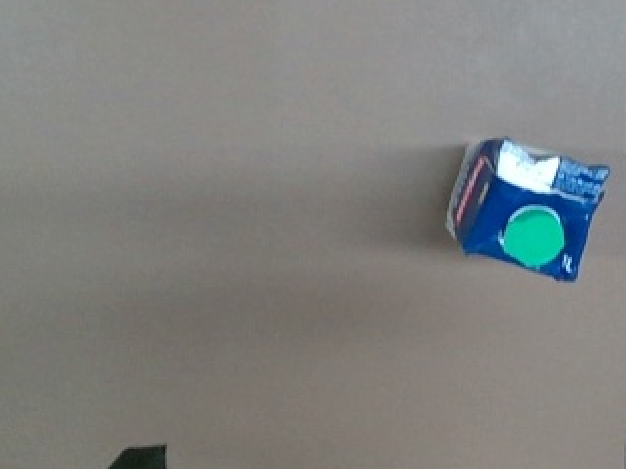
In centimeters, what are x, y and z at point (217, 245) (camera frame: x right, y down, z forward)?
(-7.5, 0.8, 66.3)

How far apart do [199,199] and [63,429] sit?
233 mm

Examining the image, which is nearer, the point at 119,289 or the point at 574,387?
the point at 574,387

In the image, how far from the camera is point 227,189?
0.653 metres

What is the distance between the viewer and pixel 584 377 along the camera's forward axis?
0.630m

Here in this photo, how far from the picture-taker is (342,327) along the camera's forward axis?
65.8 cm

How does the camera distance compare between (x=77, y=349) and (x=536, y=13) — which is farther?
(x=77, y=349)

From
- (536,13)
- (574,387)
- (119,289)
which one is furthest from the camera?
(119,289)

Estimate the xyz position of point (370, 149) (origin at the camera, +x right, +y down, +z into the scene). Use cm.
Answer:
(4.7, -6.9, 62.7)

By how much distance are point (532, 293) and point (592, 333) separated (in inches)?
2.40

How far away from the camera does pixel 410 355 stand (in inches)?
25.67

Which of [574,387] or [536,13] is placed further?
[574,387]

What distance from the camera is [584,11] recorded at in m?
0.578

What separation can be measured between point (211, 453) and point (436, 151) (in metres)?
0.320

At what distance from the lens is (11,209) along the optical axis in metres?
0.688

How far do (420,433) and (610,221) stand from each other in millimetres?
239

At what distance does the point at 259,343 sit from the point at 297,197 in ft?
0.419

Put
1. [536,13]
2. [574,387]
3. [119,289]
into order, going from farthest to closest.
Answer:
[119,289] > [574,387] > [536,13]

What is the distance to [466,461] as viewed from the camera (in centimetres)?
66.0

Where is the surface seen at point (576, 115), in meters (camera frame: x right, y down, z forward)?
(0.210, -0.095, 0.593)

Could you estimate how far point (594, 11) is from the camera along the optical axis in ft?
1.891

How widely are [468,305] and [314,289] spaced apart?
0.420 feet

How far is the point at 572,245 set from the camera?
426 millimetres
